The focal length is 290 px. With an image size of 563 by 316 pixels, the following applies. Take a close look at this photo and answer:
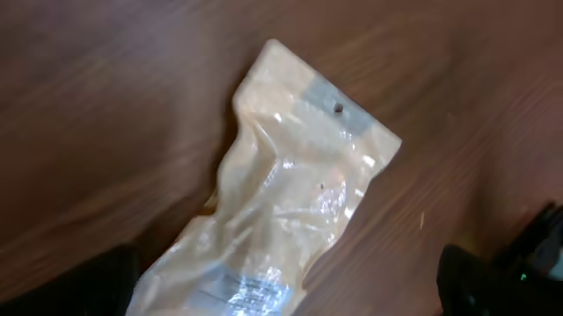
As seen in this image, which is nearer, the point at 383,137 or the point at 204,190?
the point at 204,190

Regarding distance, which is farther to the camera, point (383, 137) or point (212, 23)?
point (383, 137)

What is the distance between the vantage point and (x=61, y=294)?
0.210 feet

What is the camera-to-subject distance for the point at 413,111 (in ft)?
0.931

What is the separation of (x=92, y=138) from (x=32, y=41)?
0.060 metres

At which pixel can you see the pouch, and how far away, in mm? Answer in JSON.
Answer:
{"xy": [290, 193], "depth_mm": 213}

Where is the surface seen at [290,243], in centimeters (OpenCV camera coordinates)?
(0.6, 6.6, 22.3)

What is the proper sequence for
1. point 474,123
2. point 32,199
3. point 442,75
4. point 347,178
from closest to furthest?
point 32,199, point 347,178, point 442,75, point 474,123

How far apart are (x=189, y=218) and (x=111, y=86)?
0.341 ft

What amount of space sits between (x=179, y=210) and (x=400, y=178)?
0.707ft

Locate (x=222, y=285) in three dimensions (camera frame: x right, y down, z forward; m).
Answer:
(-0.043, 0.090, 0.202)

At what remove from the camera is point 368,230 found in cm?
28.9

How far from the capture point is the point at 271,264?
0.217 m

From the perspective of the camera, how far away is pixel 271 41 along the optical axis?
0.207 metres

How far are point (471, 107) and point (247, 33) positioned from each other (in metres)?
0.264

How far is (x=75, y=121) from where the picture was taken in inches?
6.85

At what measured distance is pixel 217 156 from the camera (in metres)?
0.214

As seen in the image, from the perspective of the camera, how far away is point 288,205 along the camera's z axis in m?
0.215
